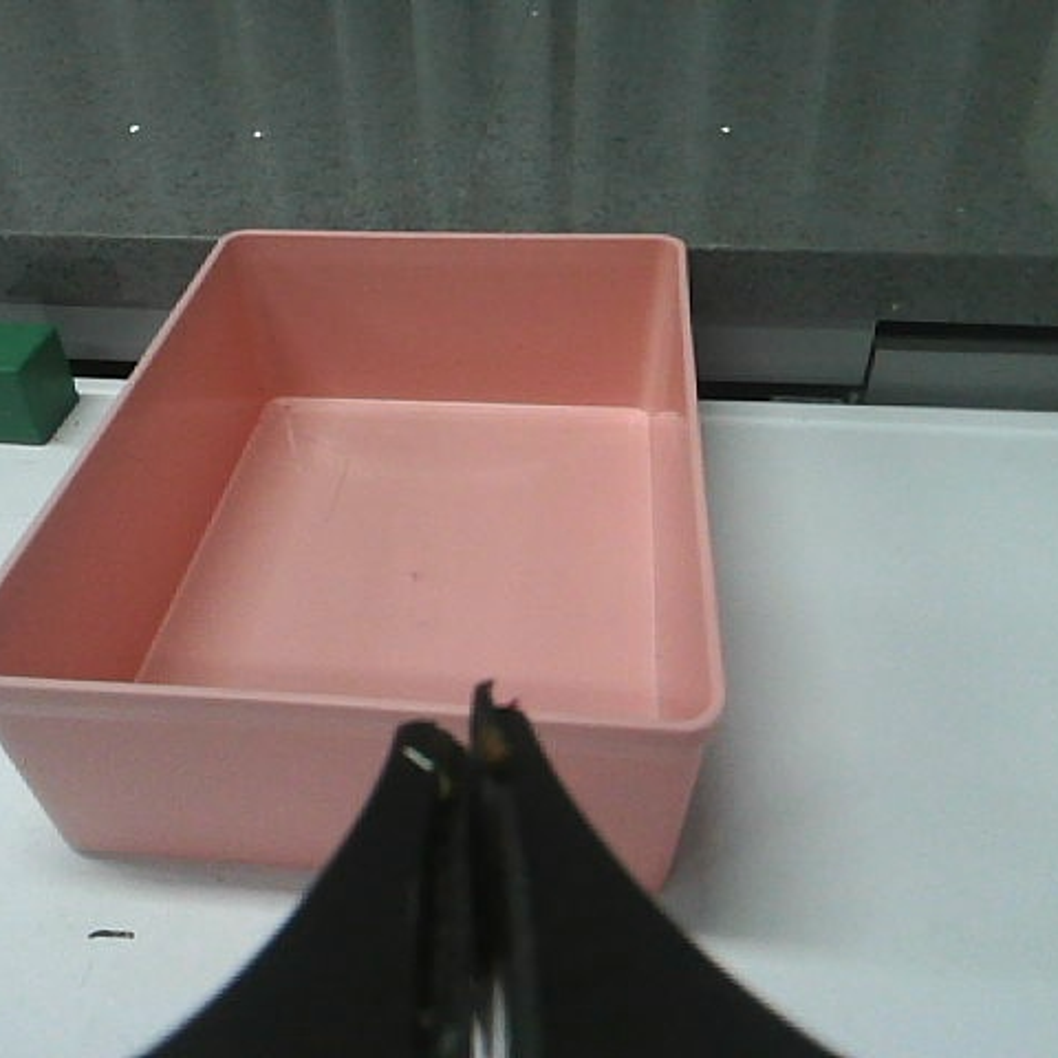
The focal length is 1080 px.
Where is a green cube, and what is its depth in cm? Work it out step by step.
Location: (7, 384)
Edge pixels: (6, 322), (6, 441)
Span in pixels = 441 - 322 = 119 px
Real span ≈ 6.7 cm
Depth = focal length · real span / span in pixels = 1080 · 6.7 / 119 = 60.8 cm
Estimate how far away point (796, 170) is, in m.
0.62
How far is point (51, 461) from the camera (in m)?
0.60
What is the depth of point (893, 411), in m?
0.60
